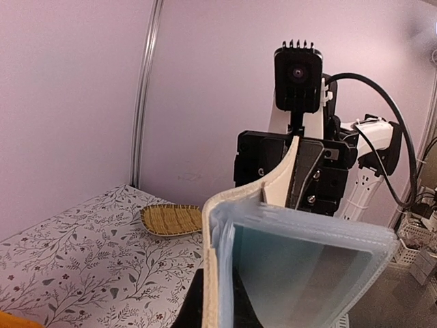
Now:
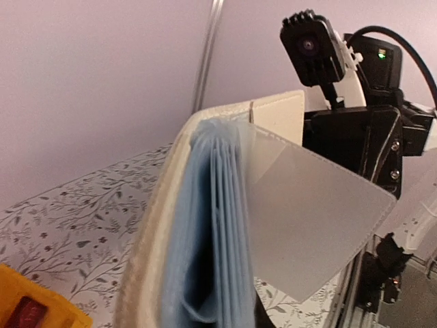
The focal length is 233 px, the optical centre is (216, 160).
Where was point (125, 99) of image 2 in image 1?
[71, 148]
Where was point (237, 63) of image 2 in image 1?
[168, 108]
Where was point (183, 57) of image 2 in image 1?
[120, 107]
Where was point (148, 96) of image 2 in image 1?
[92, 145]
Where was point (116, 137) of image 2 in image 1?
[66, 184]
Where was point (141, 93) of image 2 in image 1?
[85, 143]
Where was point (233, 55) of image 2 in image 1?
[165, 101]
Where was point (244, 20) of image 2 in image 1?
[172, 68]
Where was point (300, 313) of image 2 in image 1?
hidden
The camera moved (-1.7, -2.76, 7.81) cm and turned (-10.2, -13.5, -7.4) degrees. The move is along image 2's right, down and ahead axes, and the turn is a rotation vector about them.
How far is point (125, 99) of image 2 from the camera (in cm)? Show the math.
Match in image 1: (71, 148)
Lens distortion: too large to triangulate
Depth: about 59.4 cm
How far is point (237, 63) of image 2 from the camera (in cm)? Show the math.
Match in image 1: (168, 108)
Lens distortion: too large to triangulate
Depth: about 76.2 cm
